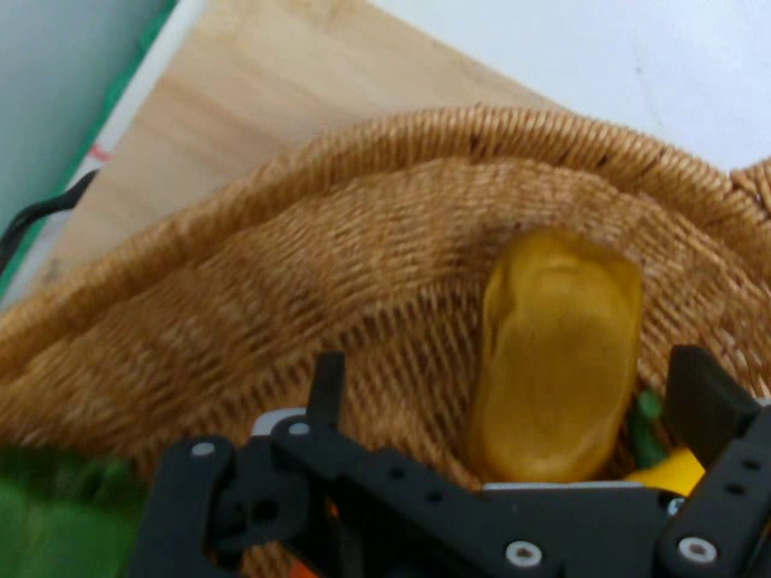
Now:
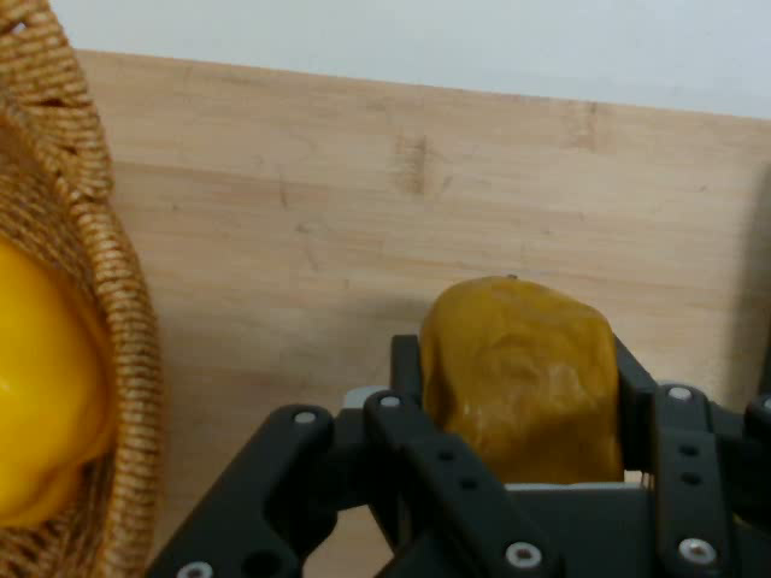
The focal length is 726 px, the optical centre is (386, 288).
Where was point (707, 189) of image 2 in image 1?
out of view
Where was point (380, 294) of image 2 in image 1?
out of view
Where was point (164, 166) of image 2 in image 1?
out of view
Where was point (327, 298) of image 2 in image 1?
out of view
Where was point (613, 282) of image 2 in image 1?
out of view
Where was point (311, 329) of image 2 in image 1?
out of view
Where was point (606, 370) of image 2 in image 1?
moved
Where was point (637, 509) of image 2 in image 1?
on the gripper
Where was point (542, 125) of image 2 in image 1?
out of view
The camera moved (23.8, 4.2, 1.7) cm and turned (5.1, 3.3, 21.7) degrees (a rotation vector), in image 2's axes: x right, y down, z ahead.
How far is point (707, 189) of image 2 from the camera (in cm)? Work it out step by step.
Match in image 1: out of view, so can't triangulate
Estimated depth ≈ 27.4 cm
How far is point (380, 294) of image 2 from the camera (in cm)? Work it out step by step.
Match in image 1: out of view, so can't triangulate
Estimated depth ≈ 26.5 cm
